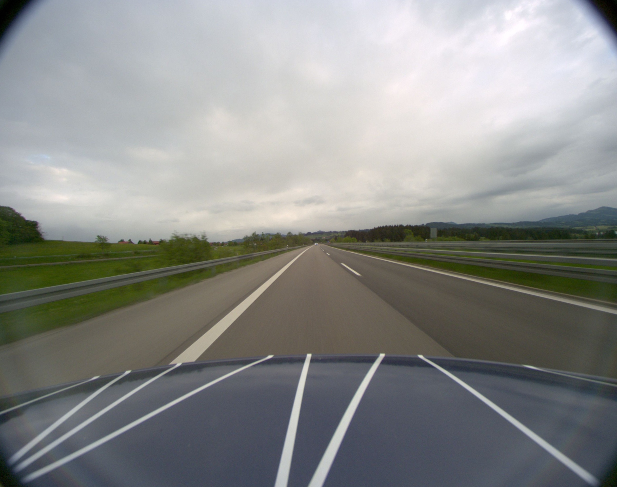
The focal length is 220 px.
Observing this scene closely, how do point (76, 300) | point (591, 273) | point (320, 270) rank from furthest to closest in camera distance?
point (320, 270) > point (591, 273) > point (76, 300)

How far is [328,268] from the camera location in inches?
556

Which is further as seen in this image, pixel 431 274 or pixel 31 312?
pixel 431 274

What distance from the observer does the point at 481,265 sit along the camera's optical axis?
8858mm

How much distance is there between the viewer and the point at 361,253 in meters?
28.6

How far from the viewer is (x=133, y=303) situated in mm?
6534

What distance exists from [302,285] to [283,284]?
2.54 ft

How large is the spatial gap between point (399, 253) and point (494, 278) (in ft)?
30.5

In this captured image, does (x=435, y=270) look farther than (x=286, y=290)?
Yes

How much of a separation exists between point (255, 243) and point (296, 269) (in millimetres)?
46609

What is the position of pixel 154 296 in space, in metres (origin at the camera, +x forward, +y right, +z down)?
(7.37, -5.28, 1.72)

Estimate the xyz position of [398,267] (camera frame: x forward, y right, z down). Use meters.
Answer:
(13.63, 5.57, 1.37)

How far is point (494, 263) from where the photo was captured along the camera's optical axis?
8.14 meters

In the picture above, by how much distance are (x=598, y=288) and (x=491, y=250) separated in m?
7.10

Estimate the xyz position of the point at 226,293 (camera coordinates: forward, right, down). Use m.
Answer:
(7.63, -2.94, 1.66)

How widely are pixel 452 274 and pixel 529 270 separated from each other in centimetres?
318

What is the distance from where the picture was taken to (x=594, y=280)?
530 centimetres

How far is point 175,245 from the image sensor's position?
2219 cm

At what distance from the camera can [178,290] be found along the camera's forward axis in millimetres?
8256

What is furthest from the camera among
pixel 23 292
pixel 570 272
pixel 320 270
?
pixel 23 292

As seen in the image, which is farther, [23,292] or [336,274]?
[23,292]

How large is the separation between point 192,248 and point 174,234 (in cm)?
482

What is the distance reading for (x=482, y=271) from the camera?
353 inches
